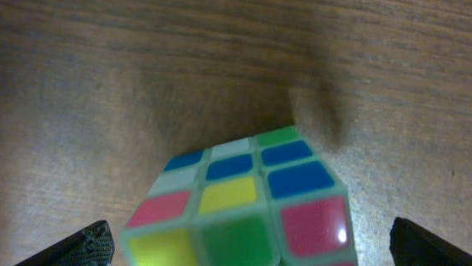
- Specify the displacement of the fingertips to the multicoloured puzzle cube seen at (240, 225), resolved along the gripper's left-right, up-down and forward-back axes. Roughly is fine.
- Left by 0 inches / up by 1 inch / back by 1 inch
